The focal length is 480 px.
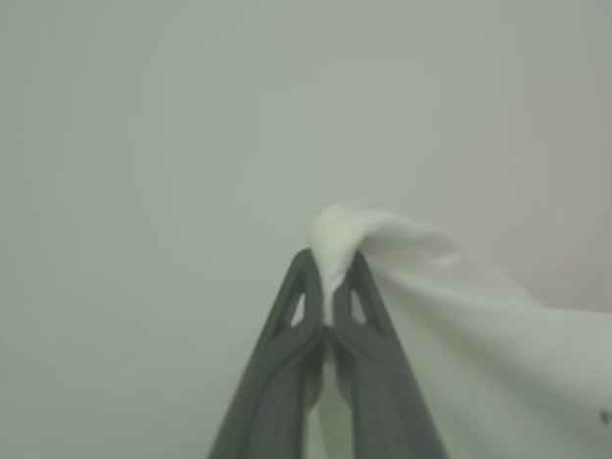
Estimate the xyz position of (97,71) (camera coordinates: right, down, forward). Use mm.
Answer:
(-88, -67, 208)

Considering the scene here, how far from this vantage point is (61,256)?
0.220 meters

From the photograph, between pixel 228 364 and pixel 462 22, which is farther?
pixel 228 364

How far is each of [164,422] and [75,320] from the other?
6.6 cm

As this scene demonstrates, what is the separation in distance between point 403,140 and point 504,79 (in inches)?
2.05

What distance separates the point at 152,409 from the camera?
23.9 centimetres

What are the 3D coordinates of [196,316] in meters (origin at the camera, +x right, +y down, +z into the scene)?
(-0.050, 0.040, 0.224)

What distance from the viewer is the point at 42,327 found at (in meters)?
0.226

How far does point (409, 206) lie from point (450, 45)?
72mm

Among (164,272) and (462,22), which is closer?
(462,22)

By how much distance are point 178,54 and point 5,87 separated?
0.074 metres

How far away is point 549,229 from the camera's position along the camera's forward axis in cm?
21.4

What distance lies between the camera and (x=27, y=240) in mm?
219

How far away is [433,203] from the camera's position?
8.38 inches

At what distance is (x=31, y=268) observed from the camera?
0.221 meters

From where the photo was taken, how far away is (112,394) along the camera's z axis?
23.6 cm

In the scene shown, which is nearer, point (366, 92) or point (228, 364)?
point (366, 92)

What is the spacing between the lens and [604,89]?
0.203m

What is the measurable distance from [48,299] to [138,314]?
40 mm

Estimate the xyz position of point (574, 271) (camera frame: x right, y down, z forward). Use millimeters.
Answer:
(128, 20, 216)

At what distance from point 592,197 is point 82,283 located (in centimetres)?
23.7
